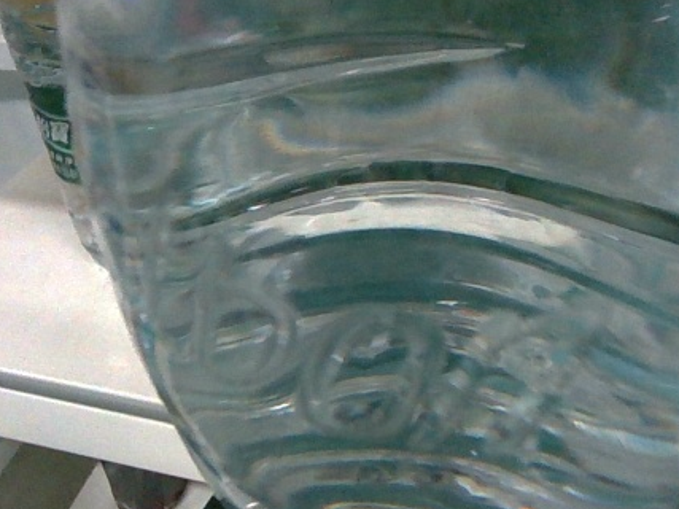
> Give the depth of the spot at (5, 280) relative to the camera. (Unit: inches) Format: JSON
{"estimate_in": 15}
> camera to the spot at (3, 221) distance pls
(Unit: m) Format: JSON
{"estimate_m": 0.42}
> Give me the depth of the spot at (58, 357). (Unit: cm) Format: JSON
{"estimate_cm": 32}
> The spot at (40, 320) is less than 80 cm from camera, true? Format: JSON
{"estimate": true}
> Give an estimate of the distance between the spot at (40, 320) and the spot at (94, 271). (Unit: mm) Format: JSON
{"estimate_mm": 43}
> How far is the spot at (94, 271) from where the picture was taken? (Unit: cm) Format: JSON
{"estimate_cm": 37}
